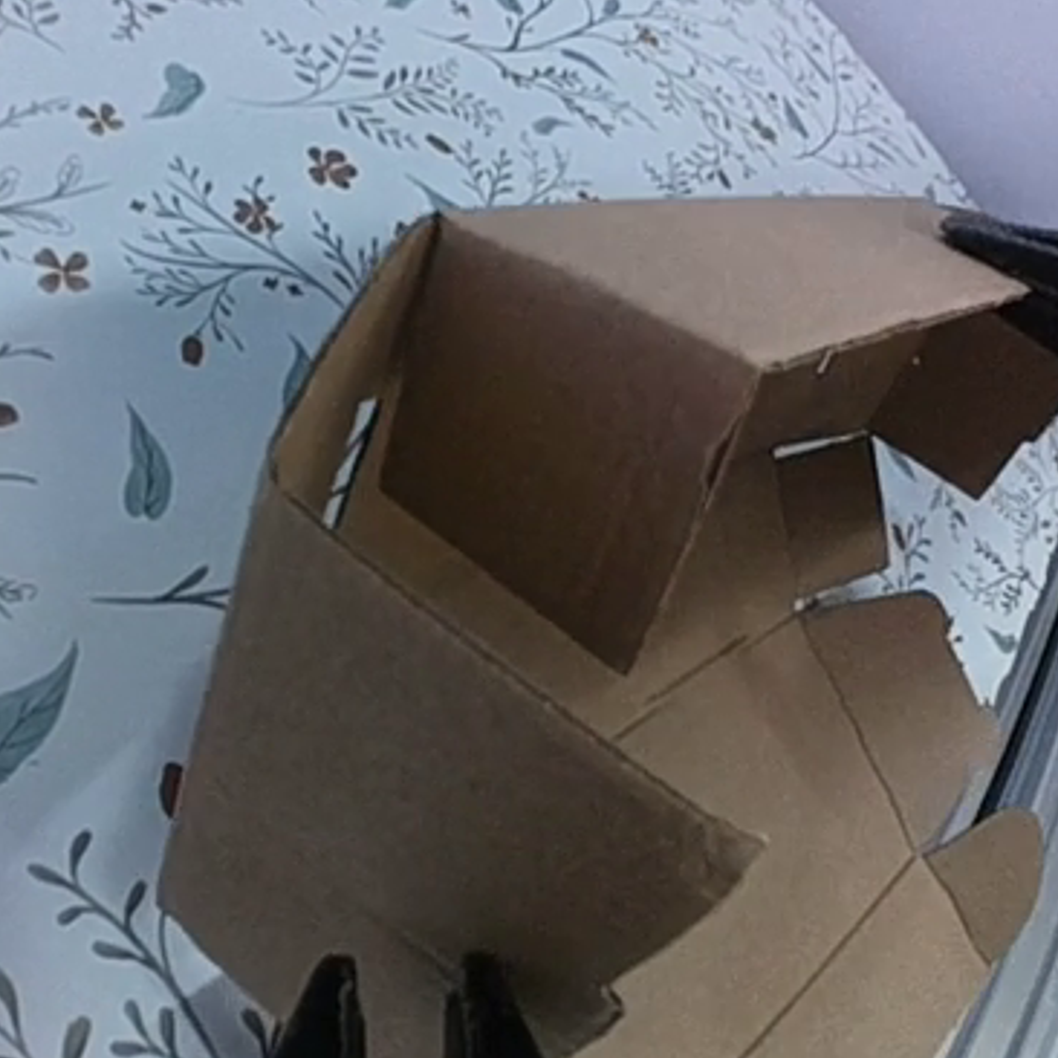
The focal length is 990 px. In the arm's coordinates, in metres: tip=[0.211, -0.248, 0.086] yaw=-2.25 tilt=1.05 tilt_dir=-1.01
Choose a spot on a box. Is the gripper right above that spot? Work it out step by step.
Box: at (533, 715)
Where the gripper would land: (358, 1001)
Offset right in the image ~ -0.002 m
Offset up in the image ~ 0.024 m
Image right, in the arm's axes = (cos(yaw), sin(yaw)) = (cos(-2.25), sin(-2.25)) = (-0.628, -0.778)
Image up, in the arm's axes = (-sin(yaw), cos(yaw)) = (0.778, -0.628)
Move = offset right * image right + offset up * image up = -0.002 * (-0.628, -0.778) + 0.024 * (0.778, -0.628) = (0.020, -0.014) m
Target = tip + move = (0.211, -0.248) + (0.020, -0.014) = (0.231, -0.262) m
Length of the move = sqrt(0.020**2 + (-0.014)**2) = 0.024 m
Lined up (within 0.02 m)? 0.024 >= 0.02, so no
